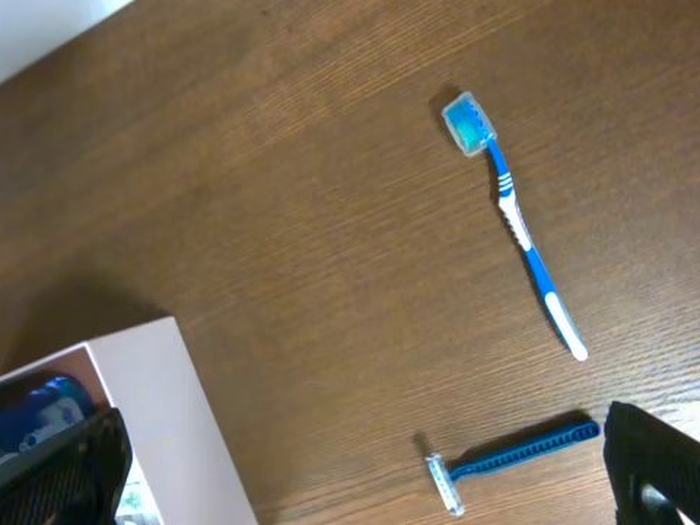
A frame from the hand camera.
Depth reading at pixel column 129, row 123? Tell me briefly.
Somewhere near 36.7 centimeters.

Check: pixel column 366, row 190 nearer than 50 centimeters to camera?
Yep

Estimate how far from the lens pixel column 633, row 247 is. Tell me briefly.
30.1 centimeters or so.

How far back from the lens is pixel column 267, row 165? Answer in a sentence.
Its depth is about 34.7 centimeters.

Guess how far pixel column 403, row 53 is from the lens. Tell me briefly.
32.3 centimeters or so.

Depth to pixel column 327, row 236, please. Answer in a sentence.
I'd say 34.1 centimeters.

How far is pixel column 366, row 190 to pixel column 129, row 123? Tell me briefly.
Best guess: 19.5 centimeters.

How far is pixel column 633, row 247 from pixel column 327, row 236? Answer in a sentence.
I'd say 20.3 centimeters.

